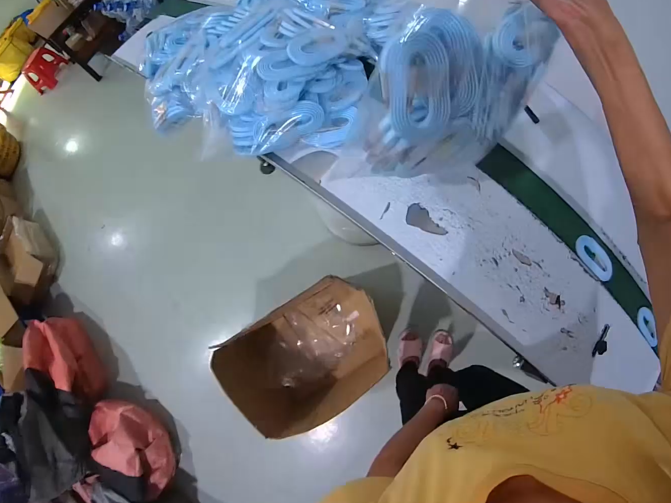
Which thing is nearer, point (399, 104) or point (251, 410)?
point (399, 104)

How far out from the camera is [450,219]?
0.50 metres

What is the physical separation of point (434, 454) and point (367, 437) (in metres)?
1.23

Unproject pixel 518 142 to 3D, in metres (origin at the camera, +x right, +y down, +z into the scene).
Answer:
(0.367, -0.228, 0.529)

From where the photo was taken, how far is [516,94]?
298mm

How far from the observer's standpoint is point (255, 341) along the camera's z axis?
125.0cm

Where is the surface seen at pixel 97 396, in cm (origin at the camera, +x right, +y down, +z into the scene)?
(-130.5, 75.2, 119.1)

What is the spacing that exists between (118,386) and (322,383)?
1169 millimetres

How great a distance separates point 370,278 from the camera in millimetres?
1328

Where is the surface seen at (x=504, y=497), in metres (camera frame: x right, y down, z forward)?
(0.107, 0.154, 0.129)

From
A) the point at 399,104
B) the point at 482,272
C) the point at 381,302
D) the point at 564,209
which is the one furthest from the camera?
the point at 381,302

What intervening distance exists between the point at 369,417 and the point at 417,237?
1.06 meters

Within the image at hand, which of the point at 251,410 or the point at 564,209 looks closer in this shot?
the point at 564,209

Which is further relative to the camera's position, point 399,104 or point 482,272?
point 482,272

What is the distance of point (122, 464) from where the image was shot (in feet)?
3.04

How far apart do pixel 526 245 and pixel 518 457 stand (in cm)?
41.5

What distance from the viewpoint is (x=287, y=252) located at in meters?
1.37

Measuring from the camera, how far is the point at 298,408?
1.01 metres

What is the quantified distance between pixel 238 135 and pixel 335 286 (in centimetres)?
92.0

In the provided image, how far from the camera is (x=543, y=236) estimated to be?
0.48 m

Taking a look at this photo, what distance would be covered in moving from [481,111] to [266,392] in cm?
110.8

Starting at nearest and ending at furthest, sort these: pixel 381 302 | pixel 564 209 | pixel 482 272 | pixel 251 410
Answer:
pixel 482 272, pixel 564 209, pixel 251 410, pixel 381 302

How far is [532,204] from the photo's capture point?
0.67 meters
